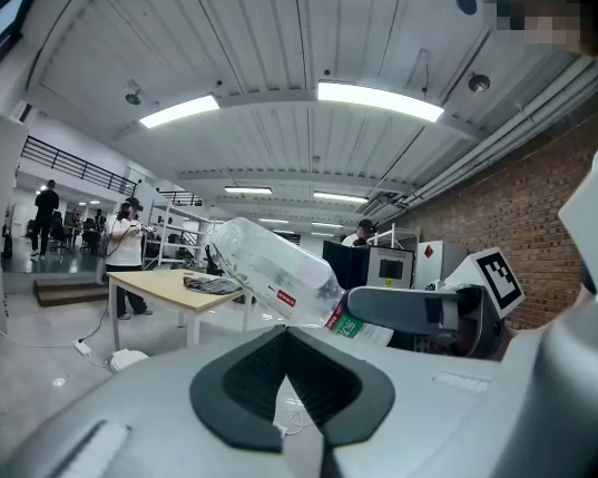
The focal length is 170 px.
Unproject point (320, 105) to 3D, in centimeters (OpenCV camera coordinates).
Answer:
(25.8, -147.7, 159.3)

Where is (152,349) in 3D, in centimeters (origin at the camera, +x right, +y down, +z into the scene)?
(-140.1, 106.9, 108.4)

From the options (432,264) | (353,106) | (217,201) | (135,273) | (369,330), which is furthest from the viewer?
(217,201)

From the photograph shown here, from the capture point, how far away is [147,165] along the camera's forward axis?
2.76 metres

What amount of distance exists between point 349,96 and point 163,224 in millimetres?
4152

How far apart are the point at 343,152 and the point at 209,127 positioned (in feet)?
7.34

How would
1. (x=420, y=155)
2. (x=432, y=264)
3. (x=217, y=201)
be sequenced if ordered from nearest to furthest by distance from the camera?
(x=432, y=264) < (x=420, y=155) < (x=217, y=201)

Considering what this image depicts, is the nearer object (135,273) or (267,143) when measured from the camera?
(135,273)

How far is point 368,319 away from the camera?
0.406 feet

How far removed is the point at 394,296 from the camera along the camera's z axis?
11.7 centimetres

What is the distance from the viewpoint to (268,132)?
2344 millimetres

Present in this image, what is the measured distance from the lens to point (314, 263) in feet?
0.54

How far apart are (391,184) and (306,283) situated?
3.97m

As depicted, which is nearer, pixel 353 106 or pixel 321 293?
pixel 321 293

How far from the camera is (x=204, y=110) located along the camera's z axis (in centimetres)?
141.9

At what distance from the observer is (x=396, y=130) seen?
199.2cm

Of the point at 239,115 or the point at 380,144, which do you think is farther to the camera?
the point at 380,144

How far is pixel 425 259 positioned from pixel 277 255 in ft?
9.22

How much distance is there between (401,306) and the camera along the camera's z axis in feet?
0.37

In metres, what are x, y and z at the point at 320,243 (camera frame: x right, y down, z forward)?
(0.729, 0.151, 5.770)

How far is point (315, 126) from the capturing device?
7.129ft

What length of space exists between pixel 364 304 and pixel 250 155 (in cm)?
349.7

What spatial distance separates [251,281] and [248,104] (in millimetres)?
2199
